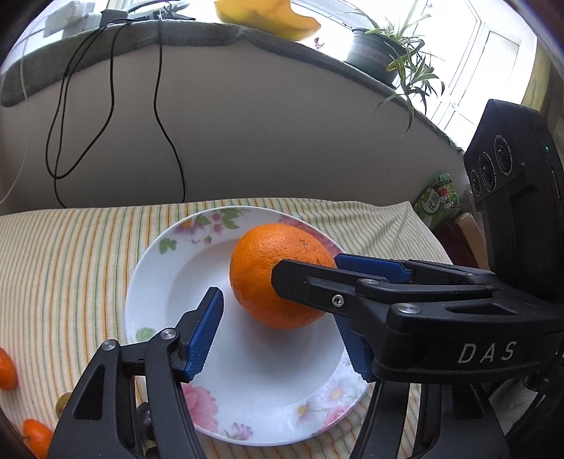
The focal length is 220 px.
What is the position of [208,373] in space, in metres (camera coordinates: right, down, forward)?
(-0.043, 0.084, 0.108)

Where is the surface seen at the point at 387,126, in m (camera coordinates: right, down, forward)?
(0.240, -0.239, 0.391)

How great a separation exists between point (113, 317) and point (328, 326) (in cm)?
16.5

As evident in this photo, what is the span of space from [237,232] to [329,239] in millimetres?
81

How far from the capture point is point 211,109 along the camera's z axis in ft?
0.879

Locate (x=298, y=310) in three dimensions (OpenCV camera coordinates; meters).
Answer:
(0.010, 0.039, 0.107)

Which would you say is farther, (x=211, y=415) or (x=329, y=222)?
(x=329, y=222)

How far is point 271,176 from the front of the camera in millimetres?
407

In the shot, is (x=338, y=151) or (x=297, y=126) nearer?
(x=297, y=126)

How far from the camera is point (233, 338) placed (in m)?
0.137

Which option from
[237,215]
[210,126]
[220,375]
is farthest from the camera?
[210,126]

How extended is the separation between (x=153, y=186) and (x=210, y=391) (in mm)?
339

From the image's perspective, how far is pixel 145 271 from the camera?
12.0cm

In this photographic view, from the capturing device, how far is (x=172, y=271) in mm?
137

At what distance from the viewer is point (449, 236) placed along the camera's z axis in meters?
0.601

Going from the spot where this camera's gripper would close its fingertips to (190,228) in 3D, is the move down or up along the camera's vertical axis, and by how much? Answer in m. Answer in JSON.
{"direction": "up", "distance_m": 0.040}

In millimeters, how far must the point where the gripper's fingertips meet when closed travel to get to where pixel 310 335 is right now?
54

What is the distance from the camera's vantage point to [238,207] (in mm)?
181

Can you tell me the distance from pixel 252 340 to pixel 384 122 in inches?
18.37

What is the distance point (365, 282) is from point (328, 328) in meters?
0.106

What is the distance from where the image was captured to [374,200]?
59.4 cm

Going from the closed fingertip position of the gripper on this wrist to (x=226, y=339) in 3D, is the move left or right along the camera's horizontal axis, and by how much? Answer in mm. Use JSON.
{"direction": "left", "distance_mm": 35}

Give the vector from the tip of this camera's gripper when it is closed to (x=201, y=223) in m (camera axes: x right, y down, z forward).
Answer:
(-0.060, -0.044, 0.032)

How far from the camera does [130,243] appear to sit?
15.9 cm

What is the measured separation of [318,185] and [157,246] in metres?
0.397

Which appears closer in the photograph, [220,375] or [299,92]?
[220,375]

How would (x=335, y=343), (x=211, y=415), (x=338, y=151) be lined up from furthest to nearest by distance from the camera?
(x=338, y=151)
(x=335, y=343)
(x=211, y=415)
